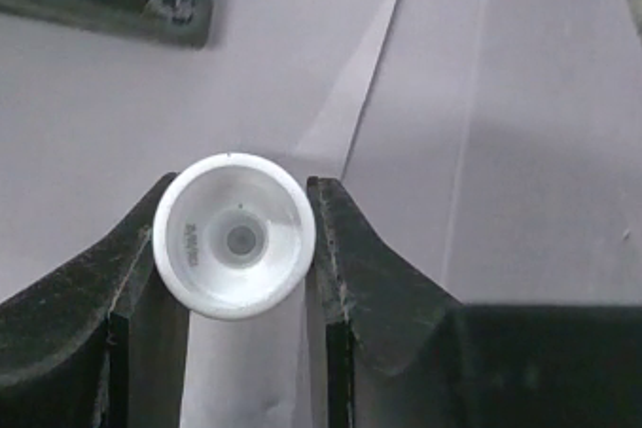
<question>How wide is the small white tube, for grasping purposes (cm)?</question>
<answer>To grasp the small white tube, the gripper must open about 2.3cm.</answer>
